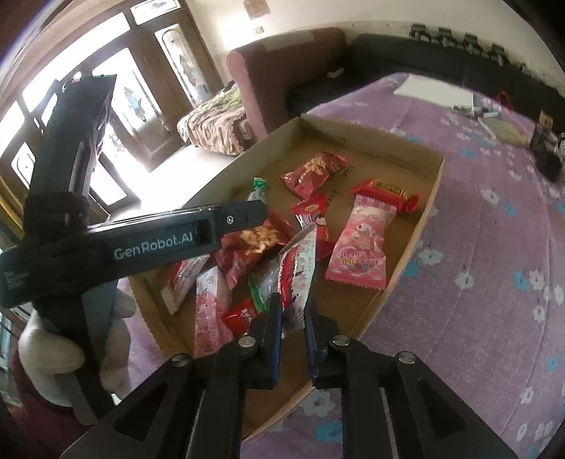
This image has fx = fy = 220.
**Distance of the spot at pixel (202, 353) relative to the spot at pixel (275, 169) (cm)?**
22.1 cm

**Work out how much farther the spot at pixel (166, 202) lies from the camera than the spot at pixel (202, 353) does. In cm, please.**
160.8 cm

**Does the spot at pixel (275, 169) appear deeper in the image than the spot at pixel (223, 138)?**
Nope

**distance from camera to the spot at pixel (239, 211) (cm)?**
13.3 cm

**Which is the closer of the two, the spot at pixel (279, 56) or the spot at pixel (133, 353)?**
The spot at pixel (133, 353)

